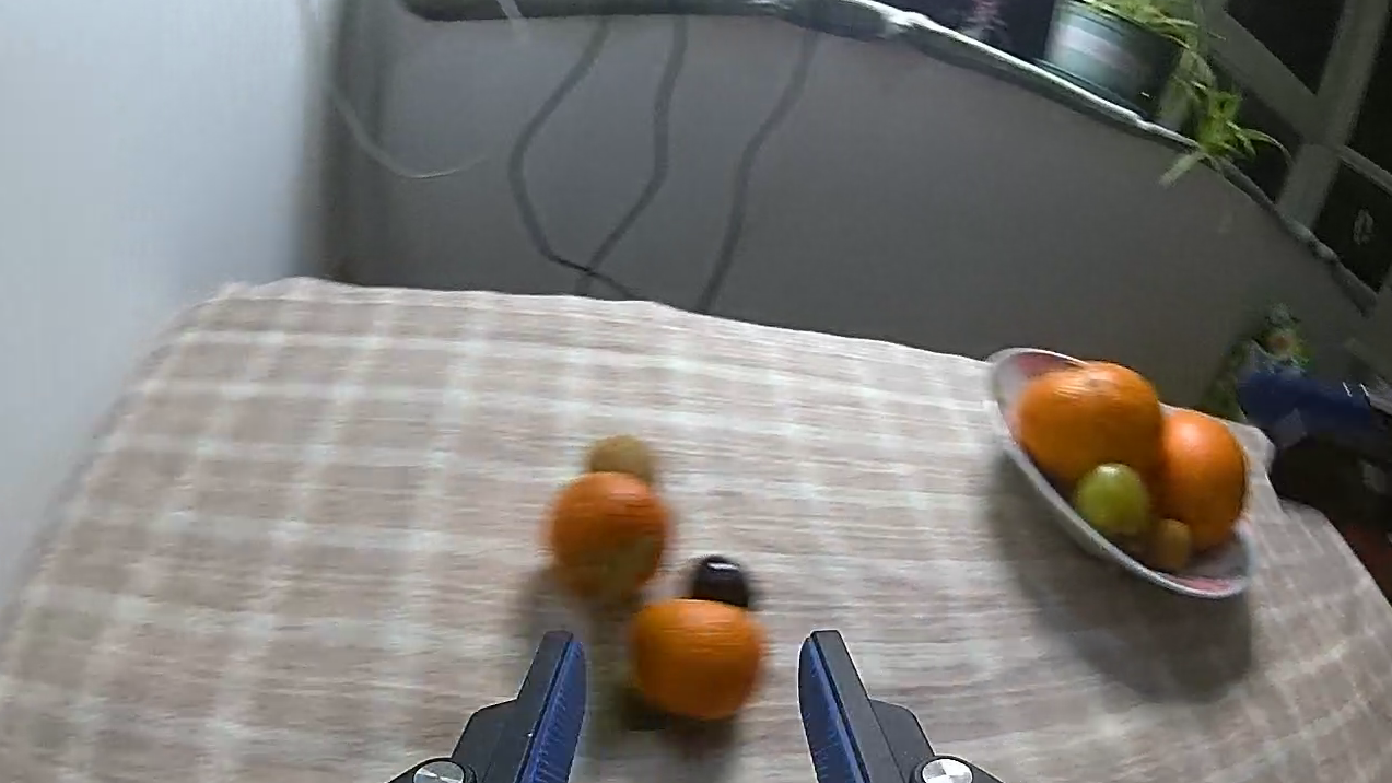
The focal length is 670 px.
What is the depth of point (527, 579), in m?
0.208
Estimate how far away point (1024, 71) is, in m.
0.509
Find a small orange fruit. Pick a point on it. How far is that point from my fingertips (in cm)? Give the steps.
Where the fingertips would meet: pixel (691, 651), depth ≈ 13.1 cm
Small orange fruit: pixel (696, 650), depth ≈ 16.9 cm
Forward = object depth - fingertip depth = 16.9 - 13.1 = 3.8 cm
Right of the fingertips ≈ 0.1 cm
Down from the fingertips ≈ 1.0 cm
Straight-line distance = sqrt(forward^2 + right^2 + down^2) = sqrt(3.8^2 + 0.1^2 + 1.0^2) = 3.9 cm
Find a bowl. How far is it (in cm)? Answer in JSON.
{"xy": [1218, 571], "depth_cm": 24.8}
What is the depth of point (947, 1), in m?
1.041
